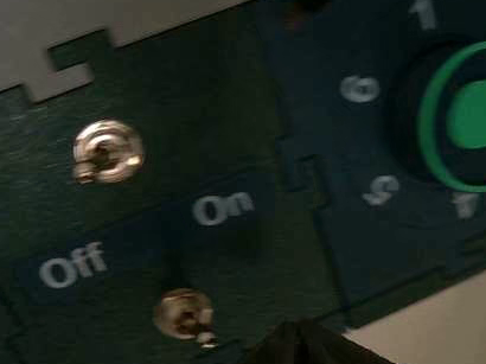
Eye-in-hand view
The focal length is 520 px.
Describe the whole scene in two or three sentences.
A dark panel made of interlocking pieces lies on a pale surface, seen at a tilt in dim light. Two shiny metal toggle switches sit on the left with the words "Off" and "On" between them. On the right is a round green control with white numbers around it.

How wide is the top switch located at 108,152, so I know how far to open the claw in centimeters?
1.9

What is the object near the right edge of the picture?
It is a round control with a bright green center and a green ring around it.

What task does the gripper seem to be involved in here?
It seems to be operating the controls on a panel, possibly flipping a toggle switch.

